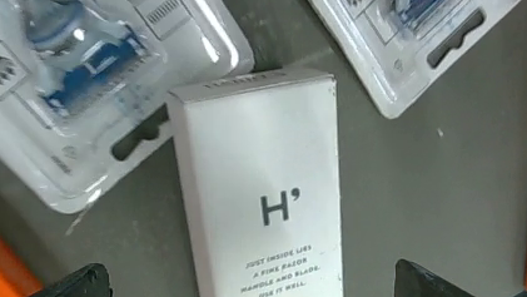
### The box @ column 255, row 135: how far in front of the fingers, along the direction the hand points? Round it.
0.05 m

